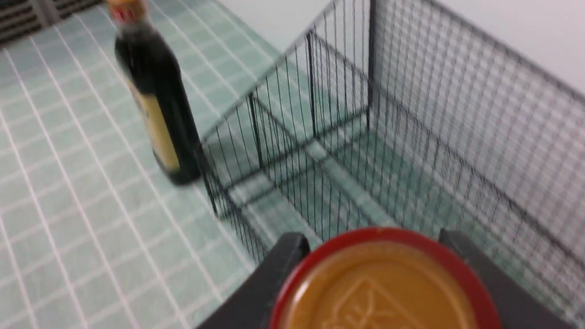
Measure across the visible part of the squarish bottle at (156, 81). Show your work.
True size ≈ 5.3 cm
Edges: (131, 91), (180, 72)
Apparent size = √((180 − 131)² + (91 − 72)²) = 53 px
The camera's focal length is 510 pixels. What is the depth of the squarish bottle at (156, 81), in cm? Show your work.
Depth = focal length × true size / apparent size = 510 × 5.3 / 53 = 51.0 cm
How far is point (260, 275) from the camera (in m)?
0.093
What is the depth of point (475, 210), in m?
0.614
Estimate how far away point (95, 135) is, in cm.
71.2
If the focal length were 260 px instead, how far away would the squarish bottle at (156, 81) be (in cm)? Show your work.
Depth = focal length × true size / apparent size = 260 × 5.3 / 53 = 26.0 cm
